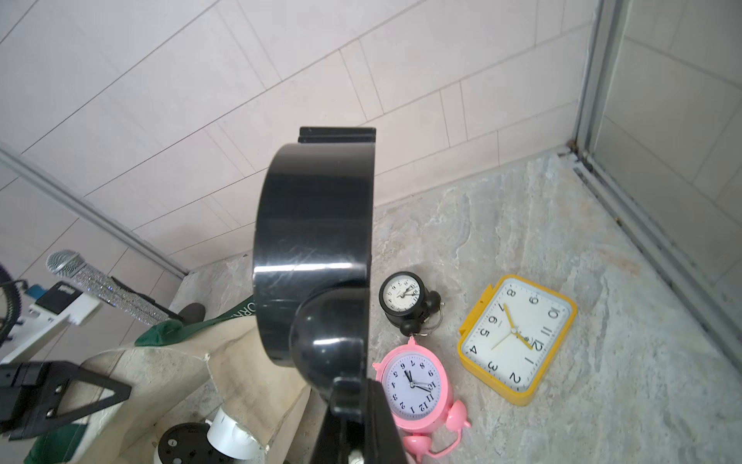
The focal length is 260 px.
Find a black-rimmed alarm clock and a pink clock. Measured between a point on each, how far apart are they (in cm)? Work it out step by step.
Black-rimmed alarm clock: at (408, 302), depth ≈ 44.7 cm
Pink clock: at (410, 372), depth ≈ 39.1 cm
Offset in the image plane ≈ 8.7 cm
Depth offset = 44.7 − 39.1 = 5.6 cm
Total distance = √(offset in the image plane² + depth offset²) = √(8.7² + 5.6²) = 10.3 cm
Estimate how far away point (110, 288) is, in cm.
54.6
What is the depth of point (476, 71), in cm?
47.7
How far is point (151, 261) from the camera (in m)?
0.861
